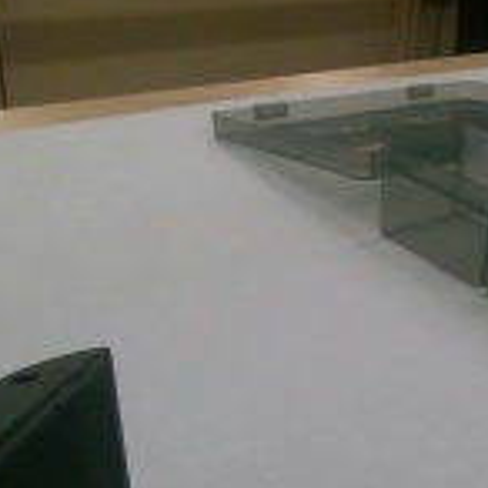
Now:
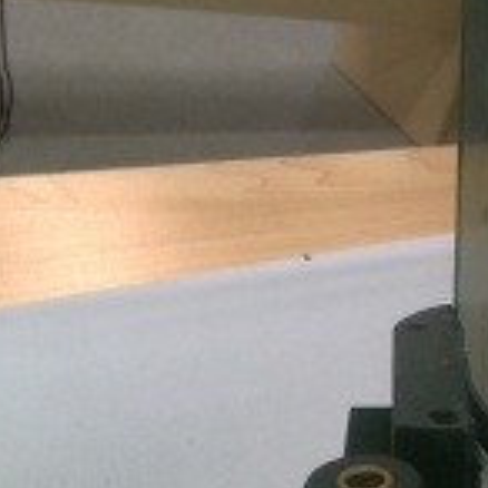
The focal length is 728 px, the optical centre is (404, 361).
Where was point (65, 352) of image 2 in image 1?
[151, 126]
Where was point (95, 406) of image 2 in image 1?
[173, 138]
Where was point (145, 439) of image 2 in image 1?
[202, 145]
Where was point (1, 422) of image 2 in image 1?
[129, 143]
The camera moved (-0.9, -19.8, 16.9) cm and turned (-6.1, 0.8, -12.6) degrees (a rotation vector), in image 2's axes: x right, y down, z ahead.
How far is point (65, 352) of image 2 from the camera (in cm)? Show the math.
In image 1: (151, 126)
Lens distortion: small
Corrected for the turn = (151, 126) rotated by (6.1, -0.8, 12.6) degrees = (197, -18)
Shift in y = -18 − 352 = -370 px
Pixels from centre = -18 − 361 = -379 px
Depth = (focal length × move down − pixels from centre × move ahead) / shift = (728 × (-19.8) − (-379) × 16.9) / (-370) = (-14414.4 − (-6405.1)) / (-370) = -8009.3 / (-370) = 21.6 cm
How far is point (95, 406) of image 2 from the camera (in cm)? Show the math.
In image 1: (173, 138)
Lens distortion: small
Corrected for the turn = (173, 138) rotated by (6.1, -0.8, 12.6) degrees = (217, 0)
Shift in y = 0 − 406 = -406 px
Pixels from centre = 0 − 361 = -361 px
Depth = (focal length × move down − pixels from centre × move ahead) / shift = (728 × (-19.8) − (-361) × 16.9) / (-406) = (-14414.4 − (-6100.9)) / (-406) = -8313.5 / (-406) = 20.5 cm
